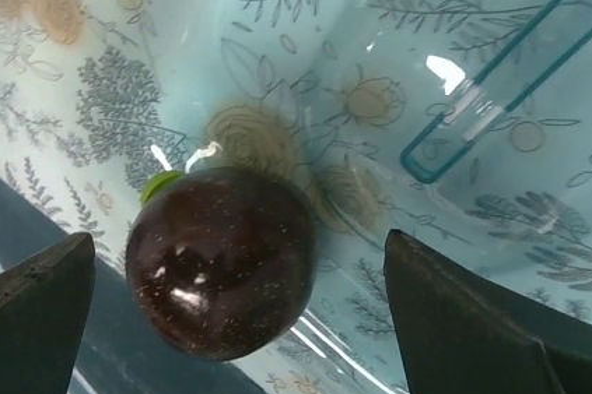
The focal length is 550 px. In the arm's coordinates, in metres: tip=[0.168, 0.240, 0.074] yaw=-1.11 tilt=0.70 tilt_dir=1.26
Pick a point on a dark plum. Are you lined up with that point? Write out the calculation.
Dark plum: pixel (220, 252)
Spot straight below the gripper: (330, 169)
Error right in the image ≈ -0.012 m
Error up in the image ≈ -0.011 m
Image right, in the arm's axes = (cos(yaw), sin(yaw)) = (cos(-1.11), sin(-1.11)) = (0.445, -0.896)
Image up, in the arm's axes = (-sin(yaw), cos(yaw)) = (0.896, 0.445)
Move = error right × image right + error up × image up = -0.012 × (0.445, -0.896) + (-0.011) × (0.896, 0.445) = (-0.015, 0.006) m
Target = tip + move = (0.168, 0.240) + (-0.015, 0.006) = (0.153, 0.246) m
Distance to move = √((-0.015)² + 0.006²) = 0.016 m
Lined up (within 0.02 m)? 0.016 < 0.02, so yes
